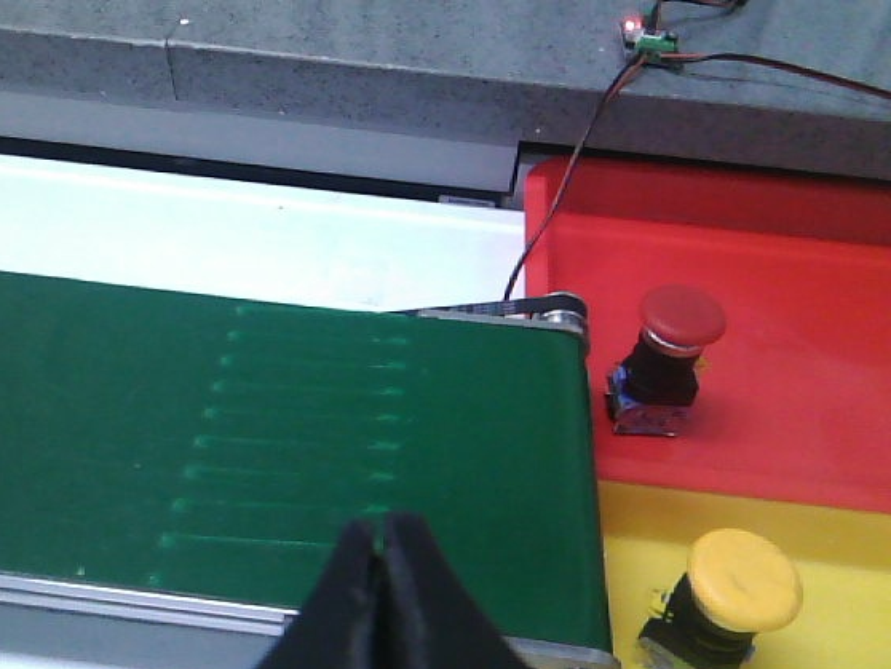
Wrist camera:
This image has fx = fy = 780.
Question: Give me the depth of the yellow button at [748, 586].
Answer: Looking through the camera, the yellow button at [748, 586] is about 27.0cm away.

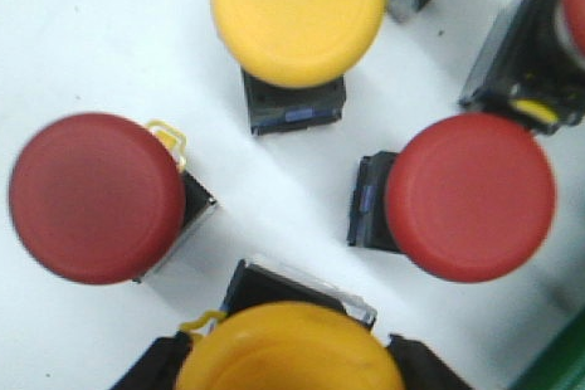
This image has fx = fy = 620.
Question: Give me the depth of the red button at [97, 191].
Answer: Looking through the camera, the red button at [97, 191] is about 13.5cm away.

